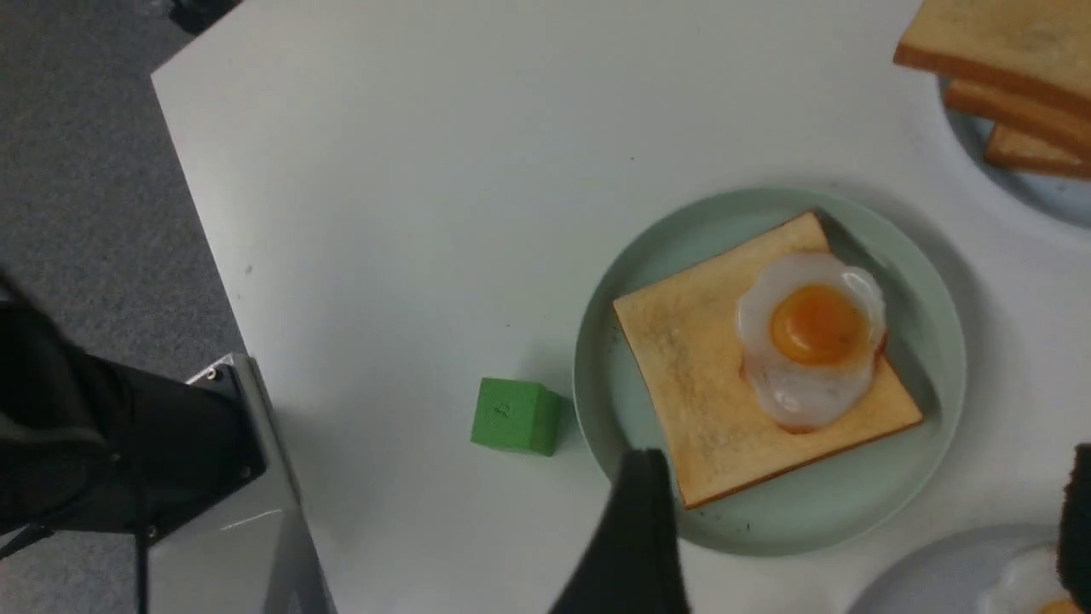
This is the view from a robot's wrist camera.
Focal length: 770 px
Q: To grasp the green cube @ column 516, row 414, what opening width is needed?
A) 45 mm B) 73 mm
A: A)
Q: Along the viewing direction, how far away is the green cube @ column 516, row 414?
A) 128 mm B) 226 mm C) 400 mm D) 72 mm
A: C)
